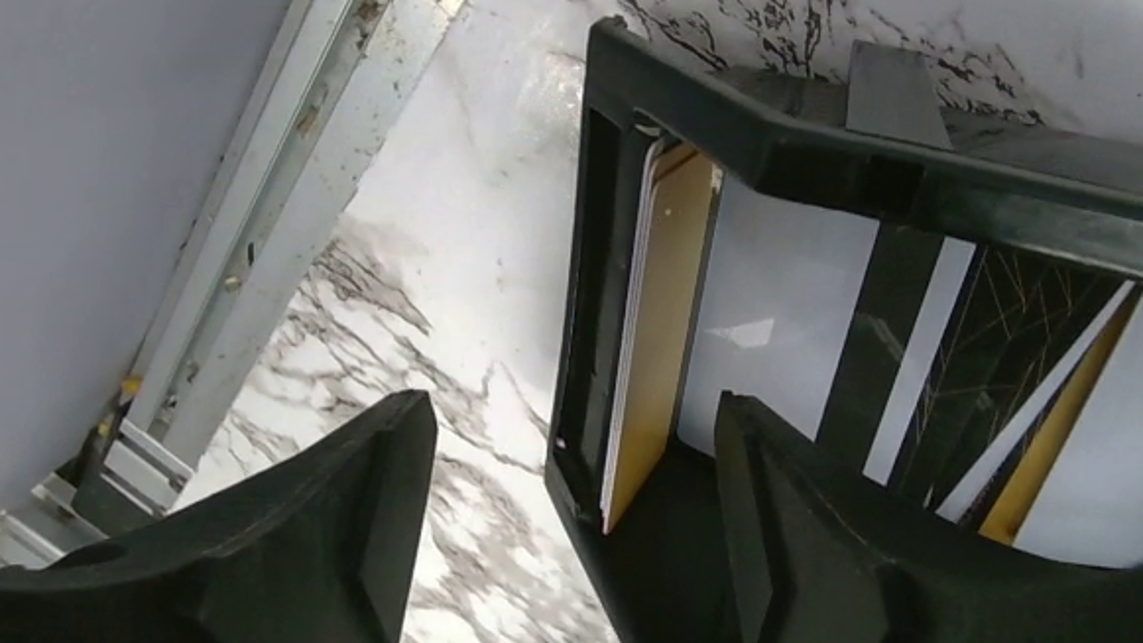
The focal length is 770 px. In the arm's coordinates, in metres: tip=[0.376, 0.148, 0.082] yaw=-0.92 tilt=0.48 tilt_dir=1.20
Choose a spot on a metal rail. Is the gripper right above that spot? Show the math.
Metal rail: pixel (347, 128)
Going straight down, the gripper lands at: (600, 364)
Gap right in the image ≈ -0.099 m
Gap up in the image ≈ 0.029 m
Image right, in the arm's axes = (cos(yaw), sin(yaw)) = (cos(-0.92), sin(-0.92)) = (0.606, -0.796)
Image up, in the arm's axes = (-sin(yaw), cos(yaw)) = (0.796, 0.606)
Move = gap right × image right + gap up × image up = -0.099 × (0.606, -0.796) + 0.029 × (0.796, 0.606) = (-0.037, 0.096) m
New position = tip + move = (0.376, 0.148) + (-0.037, 0.096) = (0.339, 0.244) m
Length of the move = √((-0.037)² + 0.096²) = 0.103 m
Lined up (within 0.02 m)? 0.103 ≥ 0.02, so no
